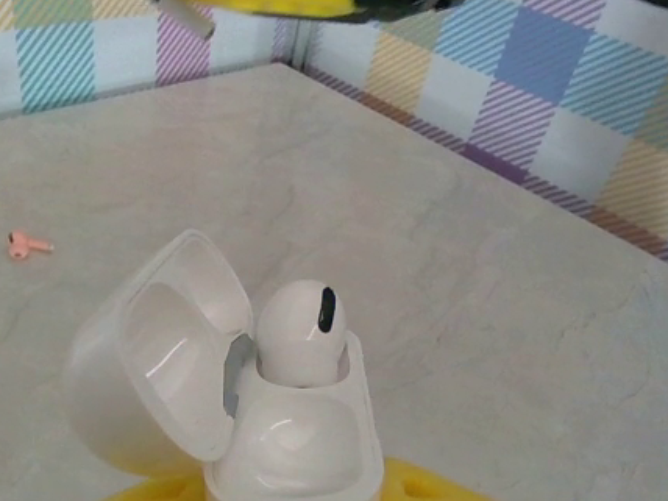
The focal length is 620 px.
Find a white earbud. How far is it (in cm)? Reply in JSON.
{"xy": [303, 322], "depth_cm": 9.5}
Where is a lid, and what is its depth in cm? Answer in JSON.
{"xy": [136, 406], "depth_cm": 6.2}
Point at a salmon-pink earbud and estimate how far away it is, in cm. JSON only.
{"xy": [22, 244], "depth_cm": 45.0}
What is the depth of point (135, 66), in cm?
71.9
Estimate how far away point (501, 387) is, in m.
0.435
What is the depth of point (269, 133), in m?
0.687
